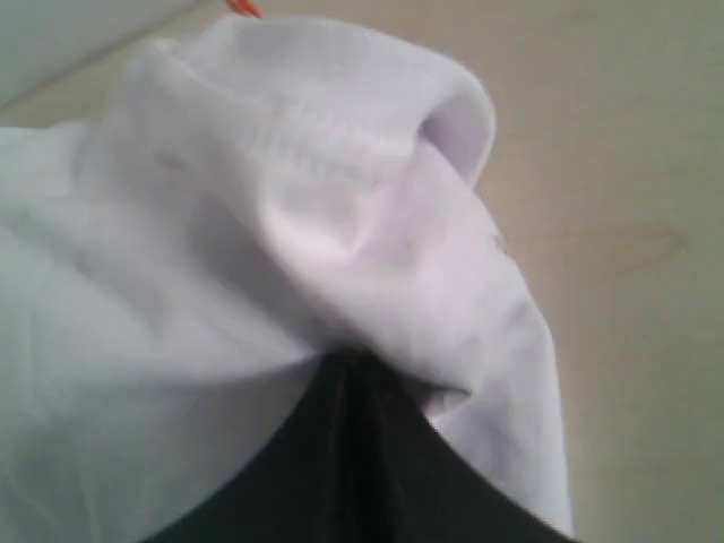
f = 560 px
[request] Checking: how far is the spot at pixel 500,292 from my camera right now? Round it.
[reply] 12 cm
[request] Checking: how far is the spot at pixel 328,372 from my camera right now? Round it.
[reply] 11 cm
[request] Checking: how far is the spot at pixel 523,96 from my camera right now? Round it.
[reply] 13 cm
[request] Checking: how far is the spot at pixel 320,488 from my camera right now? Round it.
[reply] 7 cm
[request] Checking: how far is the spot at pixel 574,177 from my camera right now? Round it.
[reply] 13 cm
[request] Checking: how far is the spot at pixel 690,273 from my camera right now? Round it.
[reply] 11 cm
